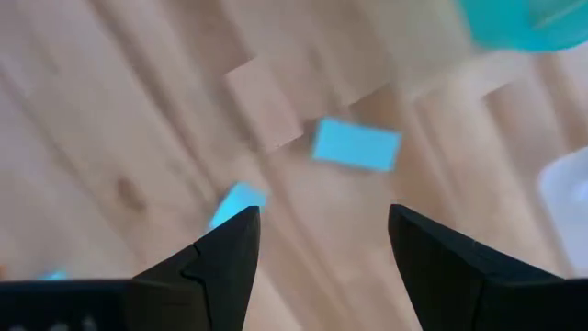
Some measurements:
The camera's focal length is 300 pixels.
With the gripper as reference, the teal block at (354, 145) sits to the right.
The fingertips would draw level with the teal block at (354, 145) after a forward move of 121 mm.
